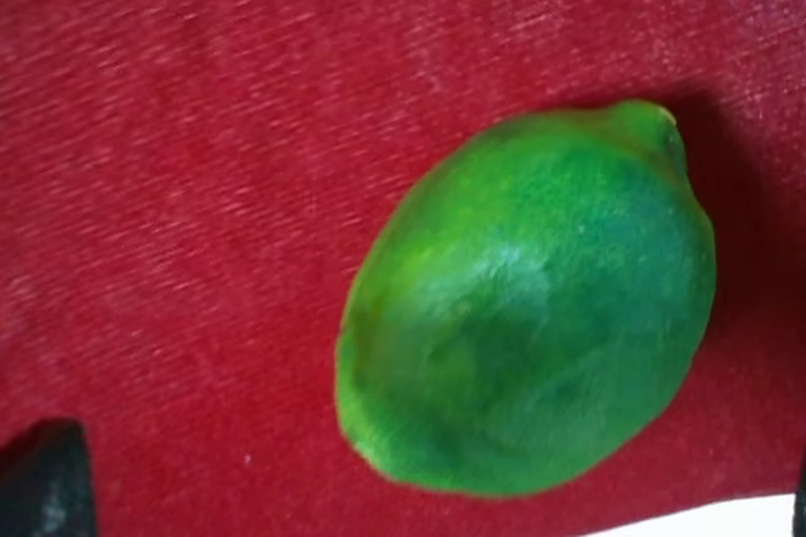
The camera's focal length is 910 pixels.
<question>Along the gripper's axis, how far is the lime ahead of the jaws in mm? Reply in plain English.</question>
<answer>About 37 mm, forward only.</answer>
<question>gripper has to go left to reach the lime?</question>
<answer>no</answer>
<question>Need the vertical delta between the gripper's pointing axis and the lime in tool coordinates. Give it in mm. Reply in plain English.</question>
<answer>About 8 mm up.</answer>
